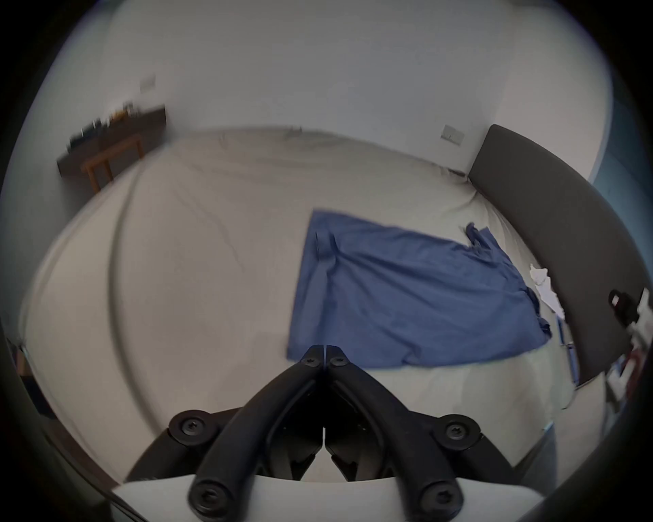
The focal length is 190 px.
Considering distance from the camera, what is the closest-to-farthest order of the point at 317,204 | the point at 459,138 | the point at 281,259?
1. the point at 281,259
2. the point at 317,204
3. the point at 459,138

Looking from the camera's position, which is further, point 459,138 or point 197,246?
point 459,138

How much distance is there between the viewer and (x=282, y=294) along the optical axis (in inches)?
11.04

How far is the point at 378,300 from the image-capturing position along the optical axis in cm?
30.1

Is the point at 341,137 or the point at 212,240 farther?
the point at 341,137

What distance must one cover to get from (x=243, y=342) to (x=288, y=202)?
32.9 cm

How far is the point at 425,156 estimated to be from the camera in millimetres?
1089

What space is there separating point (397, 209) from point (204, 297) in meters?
0.50

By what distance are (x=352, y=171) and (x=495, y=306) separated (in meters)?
0.60

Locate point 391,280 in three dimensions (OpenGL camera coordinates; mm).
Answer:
(116, -33, -332)

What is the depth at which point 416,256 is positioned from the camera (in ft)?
1.27

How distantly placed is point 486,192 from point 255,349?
57.03 inches

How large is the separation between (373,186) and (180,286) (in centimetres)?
58.3

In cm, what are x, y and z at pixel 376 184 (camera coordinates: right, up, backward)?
(16.4, 25.6, -59.6)

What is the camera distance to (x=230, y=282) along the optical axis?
0.28m

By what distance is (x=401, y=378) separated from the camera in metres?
0.22

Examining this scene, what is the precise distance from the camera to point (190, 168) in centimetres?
51.9

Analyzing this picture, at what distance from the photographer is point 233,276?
28.4cm

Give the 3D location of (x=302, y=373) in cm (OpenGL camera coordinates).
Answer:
(-1.1, -5.0, -7.7)

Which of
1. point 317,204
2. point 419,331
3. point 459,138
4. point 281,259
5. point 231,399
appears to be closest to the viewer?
point 231,399

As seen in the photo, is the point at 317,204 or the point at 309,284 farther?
the point at 317,204

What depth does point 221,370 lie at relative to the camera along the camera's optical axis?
192mm

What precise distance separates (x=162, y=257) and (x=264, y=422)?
0.37m
